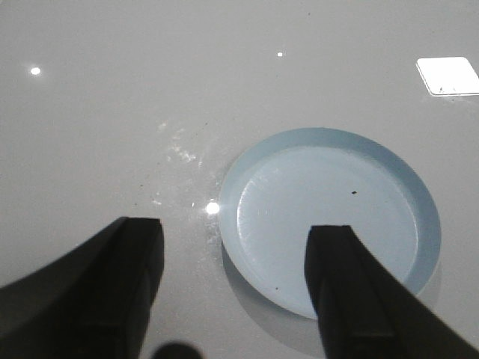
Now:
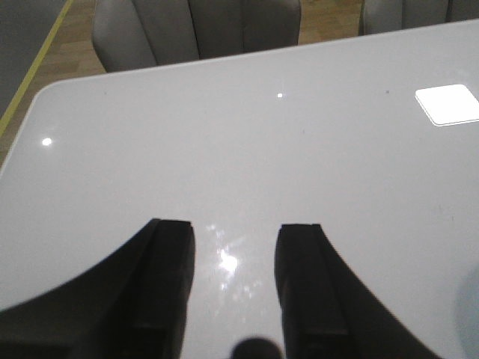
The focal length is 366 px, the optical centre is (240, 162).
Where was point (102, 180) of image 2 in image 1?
[90, 42]
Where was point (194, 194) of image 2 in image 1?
[188, 62]
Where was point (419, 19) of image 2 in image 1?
out of view
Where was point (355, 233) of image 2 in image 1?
[353, 106]
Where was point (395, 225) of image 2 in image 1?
[394, 102]
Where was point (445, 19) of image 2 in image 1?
out of view
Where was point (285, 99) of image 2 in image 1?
out of view
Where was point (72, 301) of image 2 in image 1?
on the gripper
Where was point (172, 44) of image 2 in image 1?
out of view
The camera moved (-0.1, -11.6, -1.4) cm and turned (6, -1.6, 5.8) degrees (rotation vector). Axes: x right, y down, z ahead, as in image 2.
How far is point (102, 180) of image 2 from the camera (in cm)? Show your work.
Match in image 1: (90, 42)
Lens distortion: small
Corrected for the turn = (90, 42) rotated by (-6, 1.6, -5.8) degrees = (96, 99)
Shift in y = 99 - 180 = -81 px
Pixels from centre = 99 - 162 = -63 px
Depth = (focal length * move down - pixels from centre * move ahead) / shift = (366 * (-11.6) - (-63) * (-1.4)) / (-81) = (-4245.6 - 88.2) / (-81) = -4333.8 / (-81) = 53.5 cm
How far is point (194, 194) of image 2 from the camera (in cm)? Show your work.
Match in image 1: (188, 62)
Lens distortion: small
Corrected for the turn = (188, 62) rotated by (-6, 1.6, -5.8) degrees = (192, 107)
Shift in y = 107 - 194 = -87 px
Pixels from centre = 107 - 162 = -55 px
Depth = (focal length * move down - pixels from centre * move ahead) / shift = (366 * (-11.6) - (-55) * (-1.4)) / (-87) = (-4245.6 - 77) / (-87) = -4322.6 / (-87) = 49.7 cm
